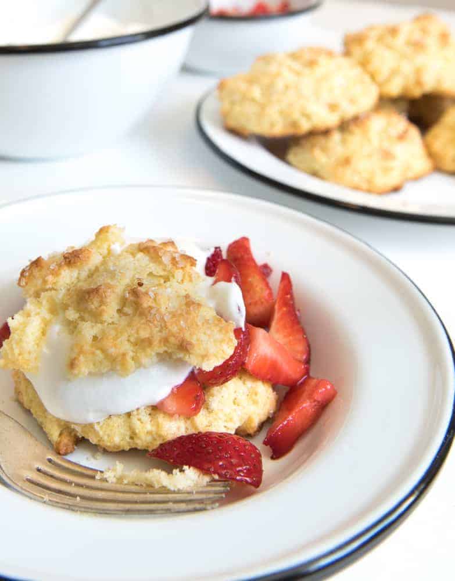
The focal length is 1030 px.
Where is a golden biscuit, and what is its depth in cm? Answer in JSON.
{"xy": [157, 424], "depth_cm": 30.6}
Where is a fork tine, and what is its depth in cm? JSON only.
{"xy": [112, 505], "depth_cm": 28.5}
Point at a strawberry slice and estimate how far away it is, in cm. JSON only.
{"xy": [215, 456], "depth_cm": 29.6}
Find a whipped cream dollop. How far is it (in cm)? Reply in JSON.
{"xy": [135, 384], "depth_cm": 29.9}
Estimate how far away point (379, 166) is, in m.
0.473
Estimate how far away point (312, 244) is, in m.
0.371
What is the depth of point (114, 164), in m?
0.485
